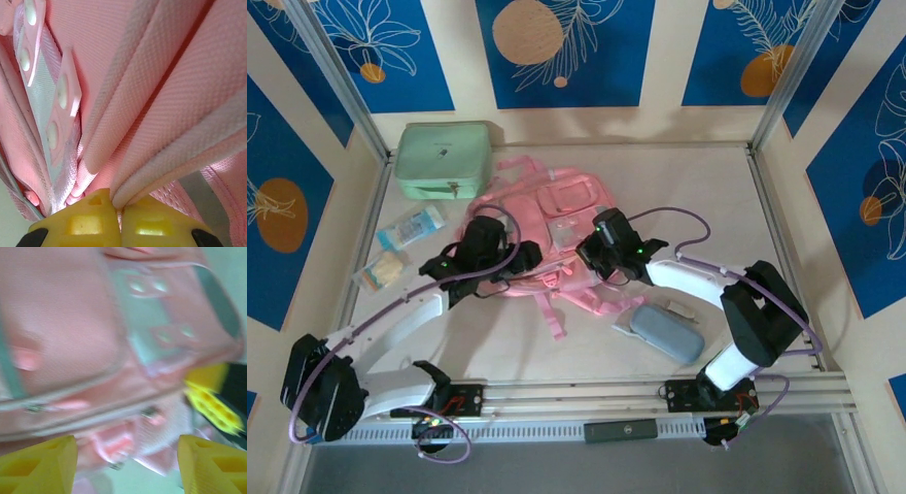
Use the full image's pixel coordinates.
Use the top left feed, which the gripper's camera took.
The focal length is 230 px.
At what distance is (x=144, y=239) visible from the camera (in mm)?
60

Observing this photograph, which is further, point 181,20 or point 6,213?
point 6,213

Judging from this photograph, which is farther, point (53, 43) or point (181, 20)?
point (53, 43)

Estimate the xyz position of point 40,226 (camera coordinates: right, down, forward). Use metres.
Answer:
(-0.024, 0.029, 0.065)

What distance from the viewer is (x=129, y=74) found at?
0.07 meters

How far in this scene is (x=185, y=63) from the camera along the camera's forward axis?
62 millimetres

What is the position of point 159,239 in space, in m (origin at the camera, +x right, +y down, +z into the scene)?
(0.009, 0.030, 0.060)

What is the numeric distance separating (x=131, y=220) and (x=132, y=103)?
0.04 m

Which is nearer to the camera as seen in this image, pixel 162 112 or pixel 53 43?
pixel 162 112

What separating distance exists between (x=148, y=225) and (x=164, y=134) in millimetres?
29

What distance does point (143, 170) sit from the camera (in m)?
0.07

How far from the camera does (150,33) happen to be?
0.213 feet

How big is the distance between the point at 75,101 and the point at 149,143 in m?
0.06

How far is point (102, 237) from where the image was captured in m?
0.06

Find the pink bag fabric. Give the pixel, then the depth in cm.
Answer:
[176, 87], 6.4 cm

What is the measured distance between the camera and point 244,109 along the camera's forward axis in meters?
0.05

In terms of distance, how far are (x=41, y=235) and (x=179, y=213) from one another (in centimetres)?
4.2

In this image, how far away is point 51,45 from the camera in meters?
0.13
